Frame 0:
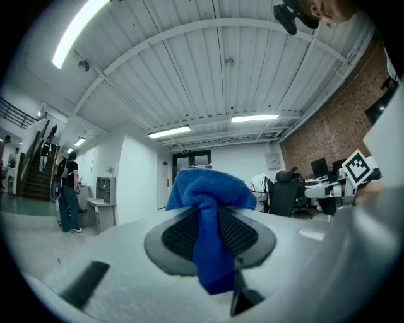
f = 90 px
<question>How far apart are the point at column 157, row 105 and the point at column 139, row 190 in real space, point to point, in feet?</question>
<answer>Somewhere around 7.4 feet.</answer>
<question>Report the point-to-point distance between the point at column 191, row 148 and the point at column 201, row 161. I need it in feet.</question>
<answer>My estimate is 2.4 feet.</answer>
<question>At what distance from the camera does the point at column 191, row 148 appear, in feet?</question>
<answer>12.7 feet from the camera.</answer>
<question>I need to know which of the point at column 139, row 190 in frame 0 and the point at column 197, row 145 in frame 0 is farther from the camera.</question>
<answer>The point at column 197, row 145 in frame 0 lies farther out.</answer>
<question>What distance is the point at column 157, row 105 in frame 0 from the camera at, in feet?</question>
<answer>6.1 feet, roughly.</answer>
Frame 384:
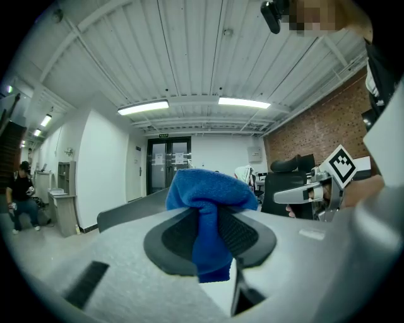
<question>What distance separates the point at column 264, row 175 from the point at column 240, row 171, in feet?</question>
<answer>The distance is about 6.4 feet.</answer>
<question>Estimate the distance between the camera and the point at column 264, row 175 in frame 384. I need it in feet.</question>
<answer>Somewhere near 10.6 feet.</answer>
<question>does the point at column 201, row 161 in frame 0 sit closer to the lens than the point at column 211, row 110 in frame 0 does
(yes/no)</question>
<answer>no</answer>
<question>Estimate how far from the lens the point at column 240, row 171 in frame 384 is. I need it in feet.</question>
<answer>About 6.5 feet from the camera.</answer>
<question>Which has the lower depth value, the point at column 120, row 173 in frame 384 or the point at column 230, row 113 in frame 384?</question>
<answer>Should be the point at column 120, row 173 in frame 384.</answer>
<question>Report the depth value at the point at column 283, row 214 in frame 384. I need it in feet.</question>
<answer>Approximately 1.9 feet.</answer>
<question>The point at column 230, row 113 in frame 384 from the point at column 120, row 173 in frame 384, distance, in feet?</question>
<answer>~11.8 feet</answer>
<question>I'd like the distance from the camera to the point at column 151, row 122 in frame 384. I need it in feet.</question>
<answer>Roughly 8.3 feet from the viewpoint.</answer>
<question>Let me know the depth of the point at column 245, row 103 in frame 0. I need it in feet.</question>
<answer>About 6.7 feet.</answer>
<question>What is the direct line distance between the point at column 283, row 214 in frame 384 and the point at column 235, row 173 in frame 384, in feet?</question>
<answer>It comes to 4.8 feet.</answer>
